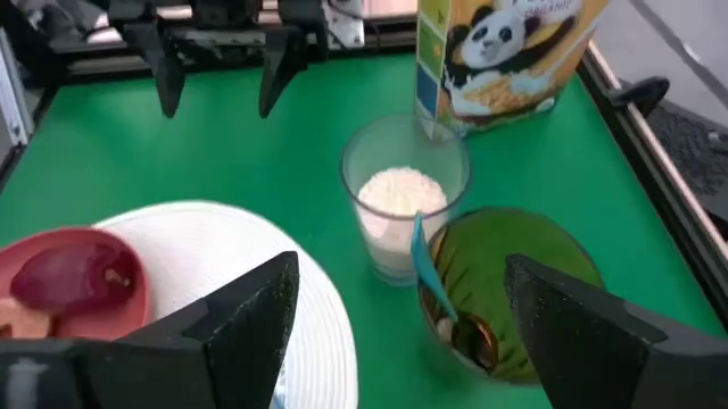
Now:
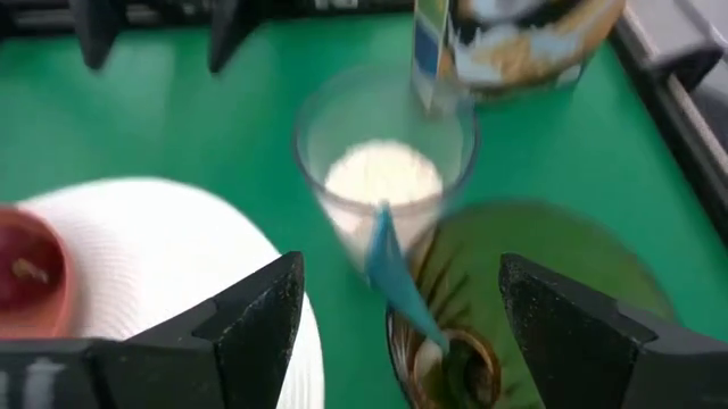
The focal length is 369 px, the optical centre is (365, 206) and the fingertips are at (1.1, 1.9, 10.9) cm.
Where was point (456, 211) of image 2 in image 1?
[459, 217]
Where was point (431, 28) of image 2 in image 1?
[431, 76]
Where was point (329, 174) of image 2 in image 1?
[361, 194]
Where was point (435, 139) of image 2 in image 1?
[438, 160]
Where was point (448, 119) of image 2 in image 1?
[448, 145]
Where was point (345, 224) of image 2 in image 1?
[374, 232]
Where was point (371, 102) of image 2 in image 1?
[390, 139]
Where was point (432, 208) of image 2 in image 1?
[440, 216]
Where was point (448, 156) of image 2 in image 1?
[450, 175]
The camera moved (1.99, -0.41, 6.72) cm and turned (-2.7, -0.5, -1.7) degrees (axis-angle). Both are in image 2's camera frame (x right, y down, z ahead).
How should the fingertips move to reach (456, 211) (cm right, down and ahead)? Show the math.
Same point in image 1: (459, 217)
Lens distortion: small
With the camera's turn undone = (459, 217) rotated by (2.7, 0.5, 1.7) degrees = (462, 202)
Shift in y = 202 − 211 = -9 px, too small to triangulate
Depth by eye ≈ 15.4 cm
Right of the camera = (x − centre x) × depth / focal length = (456 − 365) × 15.4 / 369 = 3.8 cm
Down from the camera = (y − centre y) × depth / focal length = (211 − 206) × 15.4 / 369 = 0.2 cm
Offset = (right, down, depth) − fingertips = (3.8, 0.2, 15.4) − (1.1, 1.9, 10.9) = (2.7, -1.7, 4.5) cm
Between the fingers? no
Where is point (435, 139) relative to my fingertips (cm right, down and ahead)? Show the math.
Same point in image 1: (438, 160)
Lens distortion: small, but the point shifts too little to triangulate reliably
Depth by eye ≈ 21.0 cm
Right of the camera = (x − centre x) × depth / focal length = (435 − 365) × 21.0 / 369 = 4.0 cm
Down from the camera = (y − centre y) × depth / focal length = (139 − 206) × 21.0 / 369 = -3.8 cm
Offset = (right, down, depth) − fingertips = (4.0, -3.8, 21.0) − (1.1, 1.9, 10.9) = (2.9, -5.7, 10.1) cm
Between the fingers? no
